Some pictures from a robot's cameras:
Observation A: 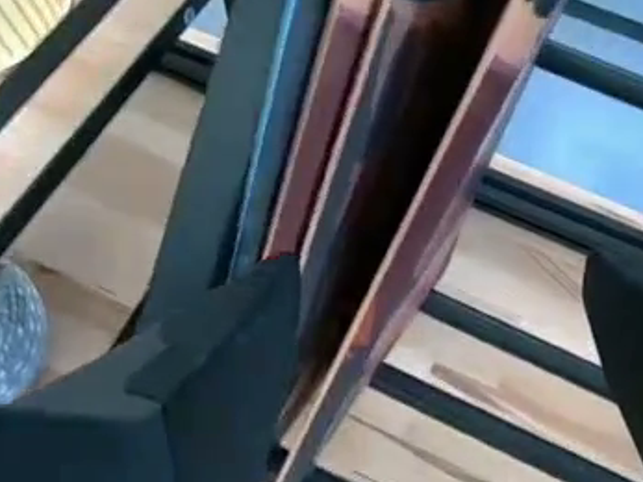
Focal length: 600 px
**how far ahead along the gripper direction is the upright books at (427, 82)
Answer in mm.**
36

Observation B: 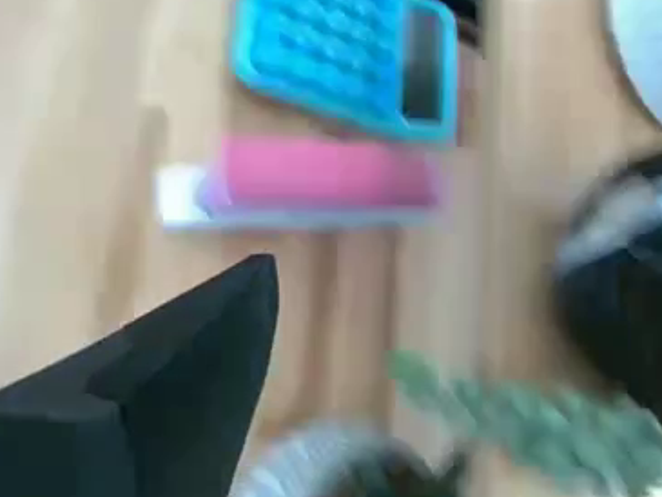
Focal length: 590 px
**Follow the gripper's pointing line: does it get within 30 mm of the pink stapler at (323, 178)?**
No.

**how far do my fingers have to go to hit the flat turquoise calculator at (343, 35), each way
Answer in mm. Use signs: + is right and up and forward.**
[-44, +13, +293]

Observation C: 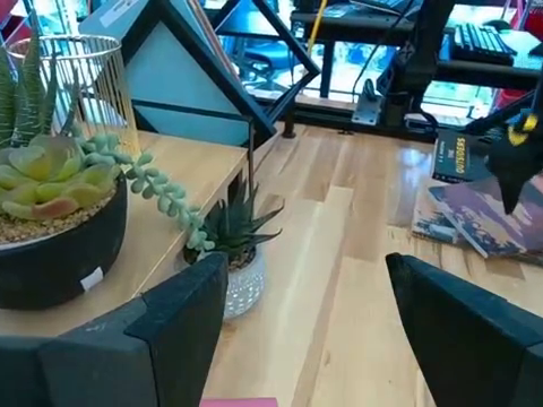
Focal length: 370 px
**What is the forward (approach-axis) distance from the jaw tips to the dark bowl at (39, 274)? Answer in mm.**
53

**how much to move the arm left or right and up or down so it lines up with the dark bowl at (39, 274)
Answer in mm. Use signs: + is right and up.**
[-124, -33]

